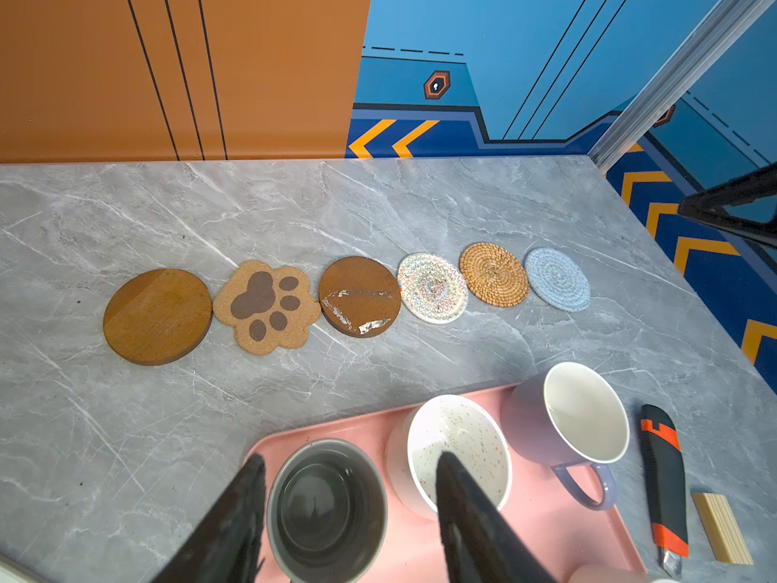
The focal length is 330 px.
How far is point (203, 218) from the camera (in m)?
0.454
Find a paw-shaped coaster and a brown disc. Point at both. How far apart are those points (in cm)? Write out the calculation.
Paw-shaped coaster: pixel (265, 304), depth ≈ 40.0 cm
Brown disc: pixel (158, 312), depth ≈ 36.8 cm
Gap across the image ≈ 11.1 cm
Depth gap = 40.0 - 36.8 = 3.2 cm
Distance = sqrt(gap across the image^2 + depth gap^2) = sqrt(11.1^2 + 3.2^2) = 11.6 cm
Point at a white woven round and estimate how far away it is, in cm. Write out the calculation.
Location: (433, 288)
Edge pixels: (425, 253), (441, 323)
Apparent span = sqrt((441 - 425)^2 + (323 - 253)^2) = 72 px
Real span ≈ 10.2 cm
Depth = focal length * real span / apparent span = 330 * 10.2 / 72 = 46.7 cm
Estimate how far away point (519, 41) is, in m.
0.498
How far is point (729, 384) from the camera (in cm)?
47.1
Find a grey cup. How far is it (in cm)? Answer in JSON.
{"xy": [327, 503], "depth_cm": 30.9}
